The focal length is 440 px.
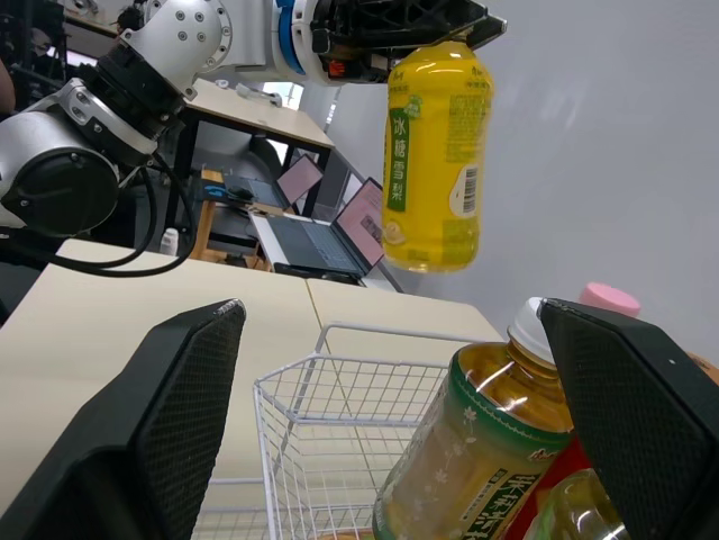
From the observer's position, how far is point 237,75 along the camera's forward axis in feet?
1.044

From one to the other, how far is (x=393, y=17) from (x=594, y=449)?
0.216 metres

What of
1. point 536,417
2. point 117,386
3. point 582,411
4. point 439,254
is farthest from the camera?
point 439,254

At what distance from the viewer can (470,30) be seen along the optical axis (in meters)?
0.217

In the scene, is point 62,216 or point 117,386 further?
point 62,216

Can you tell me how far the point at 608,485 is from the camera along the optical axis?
76 millimetres

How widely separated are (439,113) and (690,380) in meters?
0.170

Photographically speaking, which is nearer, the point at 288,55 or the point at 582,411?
the point at 582,411

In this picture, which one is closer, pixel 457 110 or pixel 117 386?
pixel 117 386

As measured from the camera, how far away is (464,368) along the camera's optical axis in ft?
0.600

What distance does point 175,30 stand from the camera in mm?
275

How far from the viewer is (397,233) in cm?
24.0

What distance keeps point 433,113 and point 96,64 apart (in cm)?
22.6

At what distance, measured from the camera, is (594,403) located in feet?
0.266

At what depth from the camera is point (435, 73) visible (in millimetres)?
201

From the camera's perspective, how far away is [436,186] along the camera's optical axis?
0.222 m

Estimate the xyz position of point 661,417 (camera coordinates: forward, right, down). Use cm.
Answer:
(6.4, 4.4, 2.1)

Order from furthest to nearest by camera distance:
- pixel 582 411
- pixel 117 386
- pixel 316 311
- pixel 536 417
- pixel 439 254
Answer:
pixel 316 311 > pixel 439 254 > pixel 536 417 > pixel 582 411 > pixel 117 386

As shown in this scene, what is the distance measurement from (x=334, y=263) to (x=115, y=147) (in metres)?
0.833

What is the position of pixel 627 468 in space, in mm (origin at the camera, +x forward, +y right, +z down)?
(71, 44, 32)

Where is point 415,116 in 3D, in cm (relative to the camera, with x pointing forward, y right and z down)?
(21.1, 2.7, -7.6)

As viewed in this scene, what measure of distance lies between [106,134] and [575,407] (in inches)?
12.01
